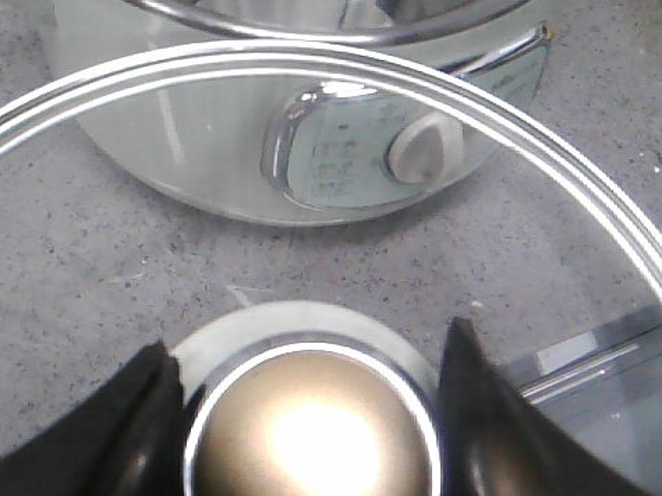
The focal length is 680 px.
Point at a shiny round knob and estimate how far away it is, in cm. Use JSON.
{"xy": [312, 464], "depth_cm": 10.1}
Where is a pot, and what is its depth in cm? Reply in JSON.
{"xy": [467, 11], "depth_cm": 23.0}
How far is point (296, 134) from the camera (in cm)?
24.5
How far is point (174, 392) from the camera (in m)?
0.11
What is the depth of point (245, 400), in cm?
10.4
